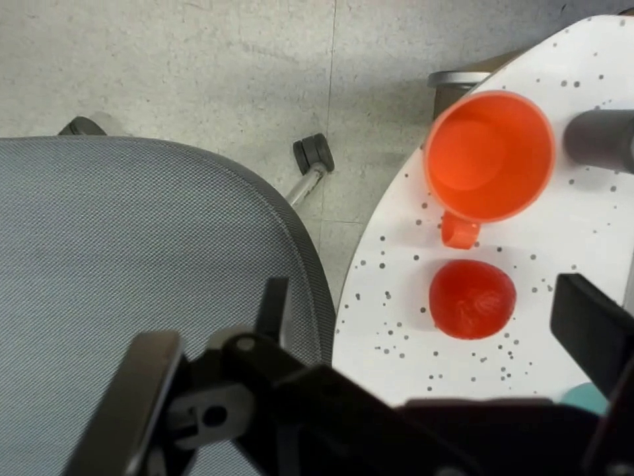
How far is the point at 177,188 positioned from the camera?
36.3cm

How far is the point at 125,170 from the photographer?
0.36 m

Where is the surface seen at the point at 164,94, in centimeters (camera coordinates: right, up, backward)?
(-23.8, 22.5, -77.2)

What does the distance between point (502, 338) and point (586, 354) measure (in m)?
0.14

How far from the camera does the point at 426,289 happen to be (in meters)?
0.27

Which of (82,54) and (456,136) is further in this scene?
(82,54)

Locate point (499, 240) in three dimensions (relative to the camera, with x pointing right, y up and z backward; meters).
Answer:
(0.101, -0.001, -0.262)

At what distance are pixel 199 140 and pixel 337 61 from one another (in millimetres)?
252

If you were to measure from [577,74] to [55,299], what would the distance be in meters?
0.38

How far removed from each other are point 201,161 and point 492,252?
0.22m

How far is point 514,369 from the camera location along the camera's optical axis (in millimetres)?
279

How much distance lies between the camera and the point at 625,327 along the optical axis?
122 millimetres

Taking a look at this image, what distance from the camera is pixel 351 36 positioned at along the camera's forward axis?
741 mm

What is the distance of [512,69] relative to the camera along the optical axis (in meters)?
0.24

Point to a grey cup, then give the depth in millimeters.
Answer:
(626,140), 194 millimeters

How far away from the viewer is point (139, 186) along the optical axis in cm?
36.3

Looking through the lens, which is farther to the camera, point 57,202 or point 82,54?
point 82,54

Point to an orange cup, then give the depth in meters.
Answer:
(487, 155), 0.249 meters

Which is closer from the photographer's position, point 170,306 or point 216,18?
point 170,306
